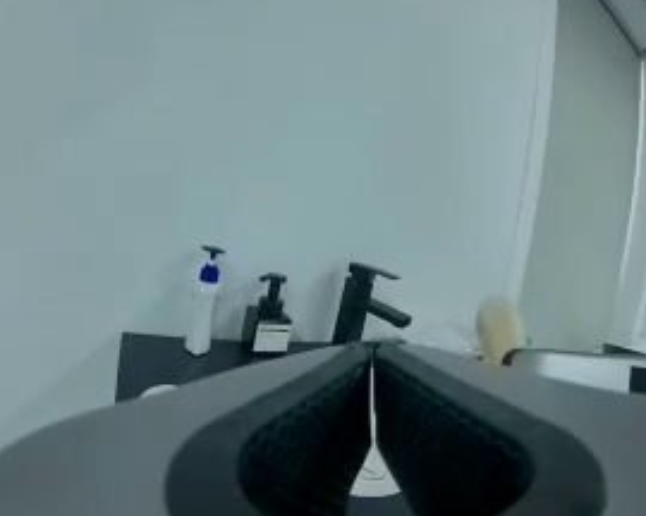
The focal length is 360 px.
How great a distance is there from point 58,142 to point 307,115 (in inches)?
16.79

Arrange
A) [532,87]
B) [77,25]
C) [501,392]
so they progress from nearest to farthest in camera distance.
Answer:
[501,392] < [77,25] < [532,87]

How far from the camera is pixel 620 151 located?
5.476 feet

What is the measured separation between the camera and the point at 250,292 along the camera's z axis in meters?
0.677

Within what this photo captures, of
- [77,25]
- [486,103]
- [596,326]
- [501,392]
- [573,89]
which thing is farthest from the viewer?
[596,326]

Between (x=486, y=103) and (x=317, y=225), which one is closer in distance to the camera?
(x=317, y=225)

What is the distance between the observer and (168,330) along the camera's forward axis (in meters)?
0.624

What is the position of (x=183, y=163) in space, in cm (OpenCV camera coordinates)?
(-23.5, -14.9, 57.2)

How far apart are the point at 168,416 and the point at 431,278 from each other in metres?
0.848

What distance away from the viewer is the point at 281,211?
0.666 meters

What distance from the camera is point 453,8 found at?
28.72 inches

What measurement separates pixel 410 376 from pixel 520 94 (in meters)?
1.105

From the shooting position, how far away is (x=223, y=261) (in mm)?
642

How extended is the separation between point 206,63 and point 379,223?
467mm

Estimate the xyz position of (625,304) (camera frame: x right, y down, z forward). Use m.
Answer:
(1.915, 0.403, 1.917)

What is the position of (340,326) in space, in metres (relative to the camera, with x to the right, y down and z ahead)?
(0.034, 0.133, 0.713)

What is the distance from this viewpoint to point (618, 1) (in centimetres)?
133.3

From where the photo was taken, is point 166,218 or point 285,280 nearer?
point 166,218

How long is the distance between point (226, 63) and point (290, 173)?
23.0 centimetres

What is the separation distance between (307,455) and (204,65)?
0.617m

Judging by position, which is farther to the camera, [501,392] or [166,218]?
[166,218]

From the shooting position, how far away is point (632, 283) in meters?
1.888

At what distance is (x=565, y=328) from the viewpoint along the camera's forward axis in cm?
163.1
